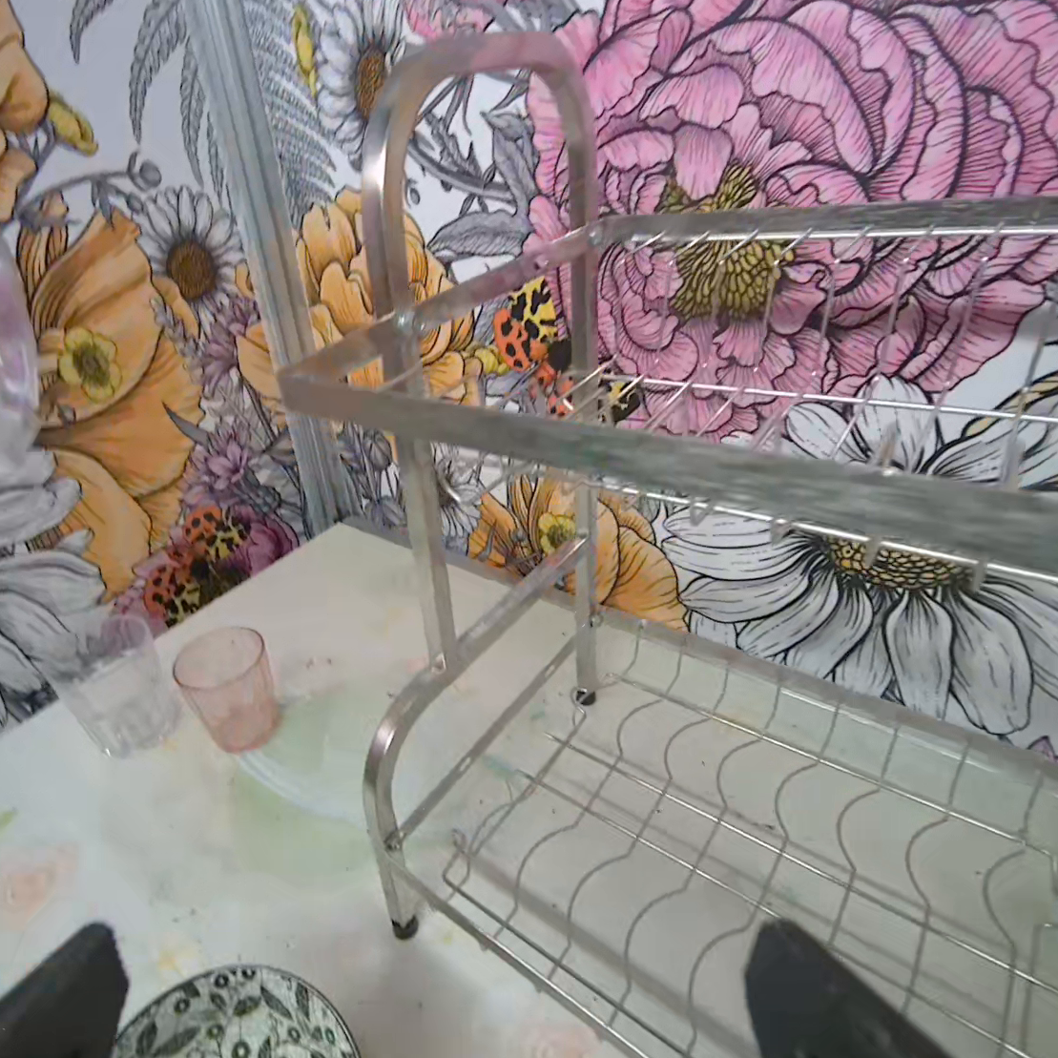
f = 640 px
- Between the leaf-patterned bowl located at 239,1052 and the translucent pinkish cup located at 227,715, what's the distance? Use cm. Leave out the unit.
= 24.9
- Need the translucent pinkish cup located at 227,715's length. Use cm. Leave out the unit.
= 10.0
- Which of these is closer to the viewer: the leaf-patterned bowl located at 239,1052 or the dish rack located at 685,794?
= leaf-patterned bowl
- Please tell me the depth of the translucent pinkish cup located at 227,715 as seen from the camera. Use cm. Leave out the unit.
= 50.9
